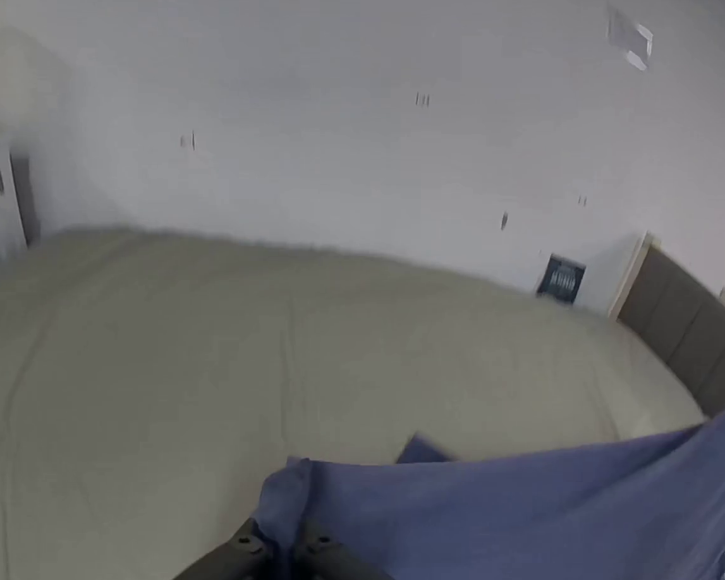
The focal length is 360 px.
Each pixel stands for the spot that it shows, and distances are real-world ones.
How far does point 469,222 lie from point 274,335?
0.77 m

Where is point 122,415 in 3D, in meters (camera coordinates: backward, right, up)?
(-0.372, -0.309, -0.156)

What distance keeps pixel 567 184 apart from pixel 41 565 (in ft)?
4.83

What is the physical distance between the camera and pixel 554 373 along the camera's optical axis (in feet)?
2.35

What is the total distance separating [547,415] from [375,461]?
0.37 m

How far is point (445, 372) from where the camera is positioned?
620 mm

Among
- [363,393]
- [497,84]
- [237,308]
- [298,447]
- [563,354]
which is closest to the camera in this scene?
[298,447]

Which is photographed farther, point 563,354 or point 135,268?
point 563,354

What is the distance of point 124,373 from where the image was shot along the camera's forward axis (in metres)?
0.44

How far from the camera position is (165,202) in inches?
39.05

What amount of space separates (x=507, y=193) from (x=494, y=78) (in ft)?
1.15

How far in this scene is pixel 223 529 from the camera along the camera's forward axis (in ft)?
0.95

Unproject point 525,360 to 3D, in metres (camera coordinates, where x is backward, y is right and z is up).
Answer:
(-0.730, 0.357, -0.135)

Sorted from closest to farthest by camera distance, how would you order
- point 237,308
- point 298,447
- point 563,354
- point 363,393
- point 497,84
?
point 298,447
point 363,393
point 237,308
point 563,354
point 497,84

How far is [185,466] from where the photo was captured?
1.117 feet

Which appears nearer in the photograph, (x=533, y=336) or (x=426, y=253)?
(x=533, y=336)

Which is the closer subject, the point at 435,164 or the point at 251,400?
the point at 251,400

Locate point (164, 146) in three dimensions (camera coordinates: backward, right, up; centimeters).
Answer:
(-91.7, -55.2, 45.5)

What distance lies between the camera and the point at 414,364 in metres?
0.62

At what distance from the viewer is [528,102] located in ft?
3.12

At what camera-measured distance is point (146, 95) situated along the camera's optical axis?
83.9 cm

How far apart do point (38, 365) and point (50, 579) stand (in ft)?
1.16

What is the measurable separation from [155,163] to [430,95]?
81.6cm
